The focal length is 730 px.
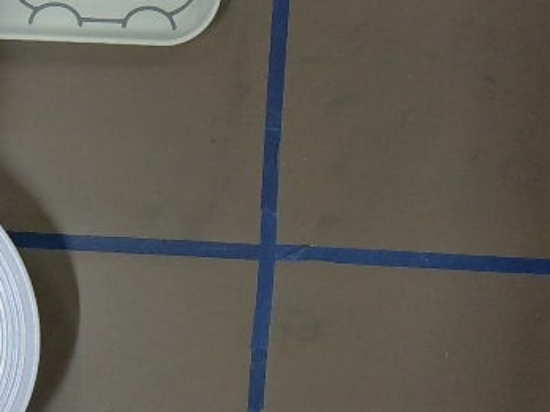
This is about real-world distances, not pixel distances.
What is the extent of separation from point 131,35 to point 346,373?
25.1cm

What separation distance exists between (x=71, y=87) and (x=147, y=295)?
0.452ft

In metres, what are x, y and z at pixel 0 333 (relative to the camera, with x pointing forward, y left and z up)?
(0.431, 0.165, -0.077)

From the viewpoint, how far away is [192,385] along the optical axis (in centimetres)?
46.6

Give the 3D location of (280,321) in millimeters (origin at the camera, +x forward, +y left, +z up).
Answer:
(466, -3, -73)

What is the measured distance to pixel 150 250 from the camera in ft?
1.489

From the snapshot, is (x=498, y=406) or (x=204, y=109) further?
(x=498, y=406)

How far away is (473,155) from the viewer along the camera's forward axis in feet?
1.514

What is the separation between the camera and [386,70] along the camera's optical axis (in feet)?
1.480

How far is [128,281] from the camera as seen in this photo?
0.455 metres

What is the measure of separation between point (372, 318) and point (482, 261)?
0.256 feet

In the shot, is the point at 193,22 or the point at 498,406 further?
the point at 498,406

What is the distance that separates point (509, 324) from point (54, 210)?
11.67 inches

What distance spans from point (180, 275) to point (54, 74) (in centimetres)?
14.6

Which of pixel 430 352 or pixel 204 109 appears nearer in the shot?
pixel 204 109

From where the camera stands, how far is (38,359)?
1.407ft

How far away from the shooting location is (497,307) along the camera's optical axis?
1.557 ft

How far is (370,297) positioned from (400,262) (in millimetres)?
29

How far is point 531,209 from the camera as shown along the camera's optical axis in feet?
1.537

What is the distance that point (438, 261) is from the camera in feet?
1.536

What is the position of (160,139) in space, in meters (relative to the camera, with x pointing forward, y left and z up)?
(0.446, 0.071, 0.041)
